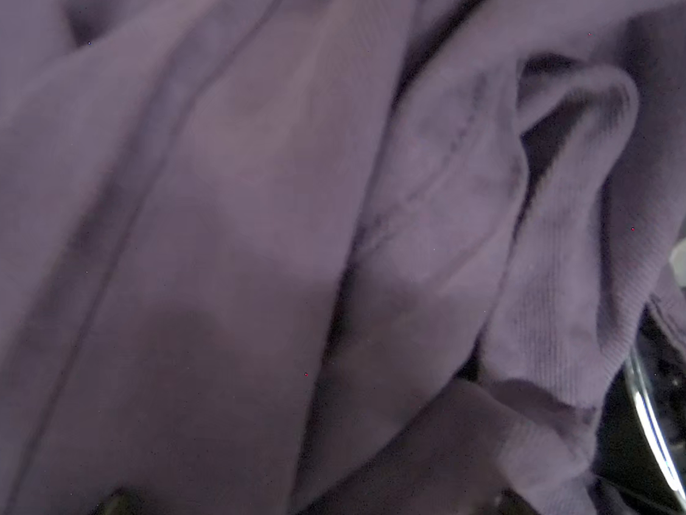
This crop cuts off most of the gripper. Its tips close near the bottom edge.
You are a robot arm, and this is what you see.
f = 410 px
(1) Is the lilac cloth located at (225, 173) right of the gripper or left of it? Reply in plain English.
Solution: My answer: left.
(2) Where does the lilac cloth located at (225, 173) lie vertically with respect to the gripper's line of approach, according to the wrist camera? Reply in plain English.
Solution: 0.066 meters up.
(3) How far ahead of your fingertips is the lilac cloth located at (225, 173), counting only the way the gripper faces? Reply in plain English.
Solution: 0.031 meters or so.
